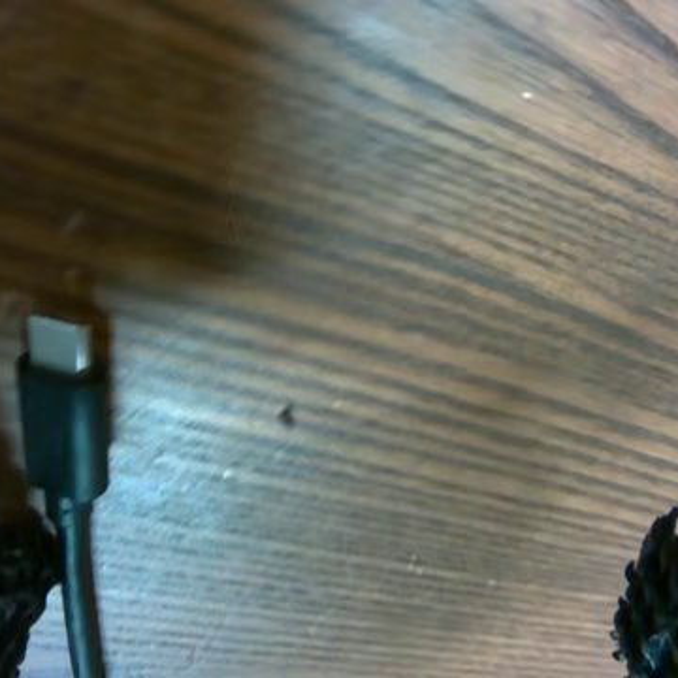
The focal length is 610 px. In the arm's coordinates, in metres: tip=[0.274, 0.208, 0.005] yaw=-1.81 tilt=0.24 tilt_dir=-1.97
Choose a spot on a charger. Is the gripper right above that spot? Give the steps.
Charger: at (66, 434)
Spot straight below the gripper: (323, 504)
Offset right in the picture: about -0.037 m
Offset up in the picture: about 0.023 m
Picture right, in the arm's axes = (cos(yaw), sin(yaw)) = (cos(-1.81), sin(-1.81)) = (-0.237, -0.972)
Picture up, in the arm's axes = (-sin(yaw), cos(yaw)) = (0.972, -0.237)
Move = offset right * picture right + offset up * picture up = -0.037 * (-0.237, -0.972) + 0.023 * (0.972, -0.237) = (0.031, 0.031) m
Goal = tip + move = (0.274, 0.208) + (0.031, 0.031) = (0.305, 0.239) m
Length of the move = sqrt(0.031^2 + 0.031^2) = 0.044 m
Lined up (within 0.02 m)? 0.044 >= 0.02, so no
